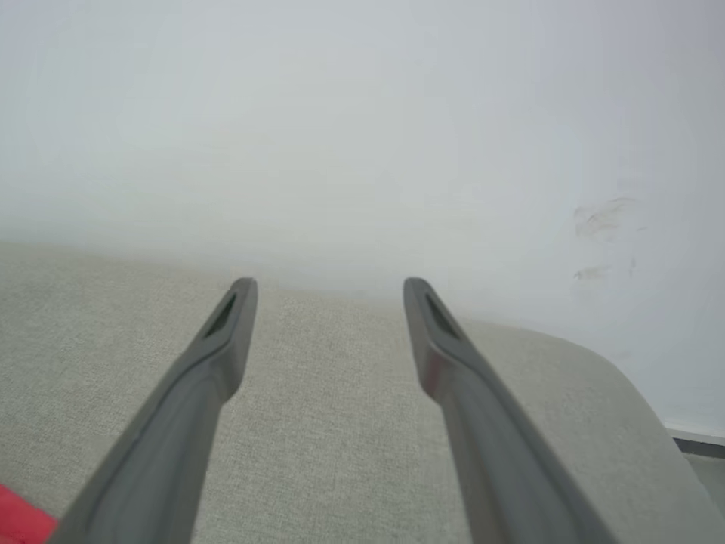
| nearer item, pixel <695, 276> vs pixel <206, 67> | pixel <206, 67> |
| depth reading for pixel <605, 44> (inches) | 18.0 |
| depth of pixel <593, 487> (inches) | 12.2 |
| pixel <481, 385> camera distance (inches) | 2.9 |
| pixel <208, 262> depth value (inches) | 25.8 |
| distance from camera to pixel <226, 380> (inches) | 3.2 |
